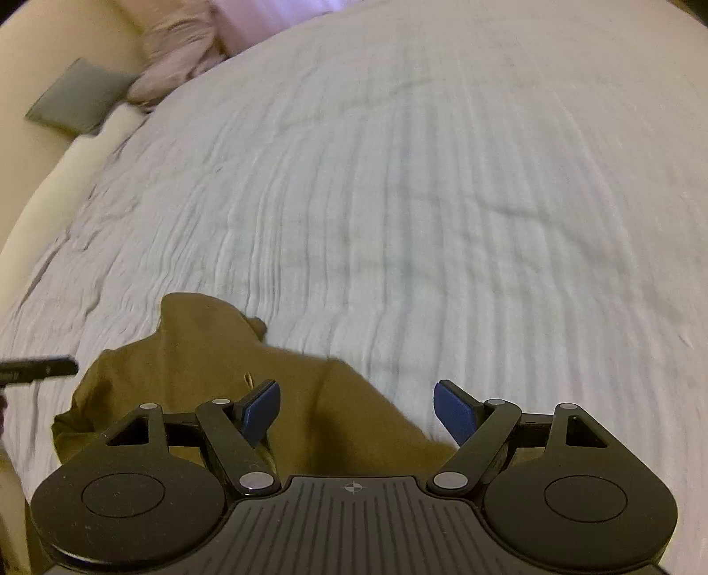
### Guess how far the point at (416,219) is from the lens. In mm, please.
252

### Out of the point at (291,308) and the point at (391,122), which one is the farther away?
point at (391,122)

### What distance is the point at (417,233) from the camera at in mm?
246

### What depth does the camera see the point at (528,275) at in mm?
195

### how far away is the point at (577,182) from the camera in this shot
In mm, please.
201

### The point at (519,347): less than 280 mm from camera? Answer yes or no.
yes

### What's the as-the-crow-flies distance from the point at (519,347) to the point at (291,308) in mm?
175

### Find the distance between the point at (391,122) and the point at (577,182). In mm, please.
203

